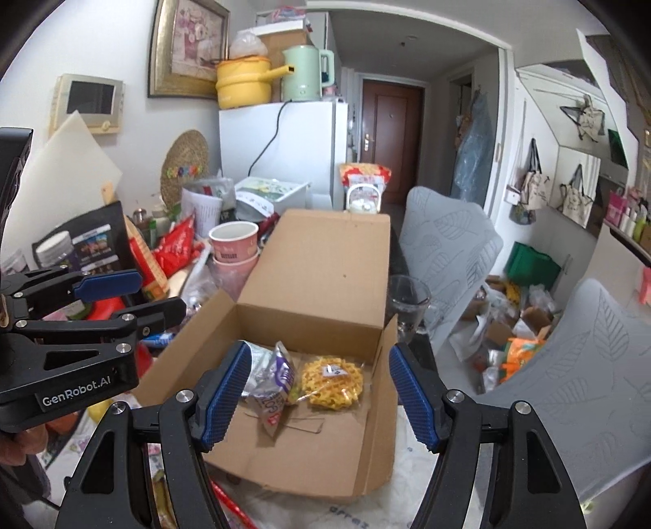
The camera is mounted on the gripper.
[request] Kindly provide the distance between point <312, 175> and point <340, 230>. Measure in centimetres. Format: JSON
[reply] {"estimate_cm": 52.4}
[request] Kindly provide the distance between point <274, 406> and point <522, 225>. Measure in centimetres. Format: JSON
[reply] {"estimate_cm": 207.0}
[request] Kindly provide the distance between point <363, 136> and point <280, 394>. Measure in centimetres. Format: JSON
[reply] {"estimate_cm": 374.2}
